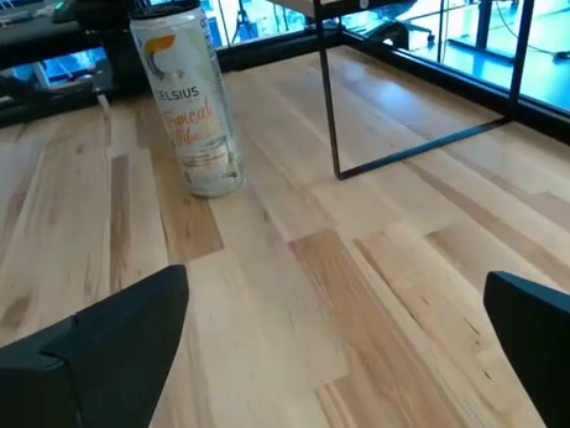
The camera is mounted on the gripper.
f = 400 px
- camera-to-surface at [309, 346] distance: 230 millimeters
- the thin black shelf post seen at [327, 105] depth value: 329 millimeters
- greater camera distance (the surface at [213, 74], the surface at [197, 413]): the surface at [213, 74]
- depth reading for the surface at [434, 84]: 508 millimeters
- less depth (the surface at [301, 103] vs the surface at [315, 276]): the surface at [315, 276]
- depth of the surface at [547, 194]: 302 millimeters
